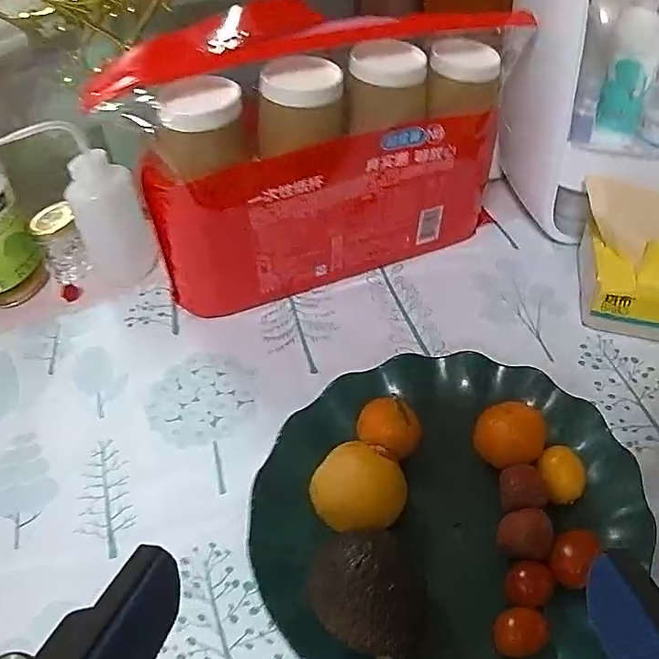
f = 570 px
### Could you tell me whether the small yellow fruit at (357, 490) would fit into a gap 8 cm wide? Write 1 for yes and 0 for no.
1

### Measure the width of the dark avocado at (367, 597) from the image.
5.8 cm

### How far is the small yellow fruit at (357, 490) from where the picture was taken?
30.3 cm

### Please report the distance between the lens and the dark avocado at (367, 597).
25.8 cm

